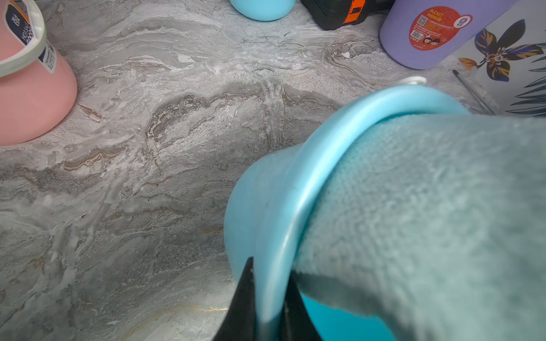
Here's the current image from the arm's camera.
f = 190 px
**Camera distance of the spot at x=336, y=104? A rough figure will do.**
36 centimetres

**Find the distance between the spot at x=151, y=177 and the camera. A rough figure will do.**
27 centimetres

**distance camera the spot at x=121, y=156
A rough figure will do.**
28 centimetres

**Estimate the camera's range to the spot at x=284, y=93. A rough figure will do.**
34 centimetres

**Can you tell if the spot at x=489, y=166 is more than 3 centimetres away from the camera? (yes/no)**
yes

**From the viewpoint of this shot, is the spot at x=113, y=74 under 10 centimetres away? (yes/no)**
no

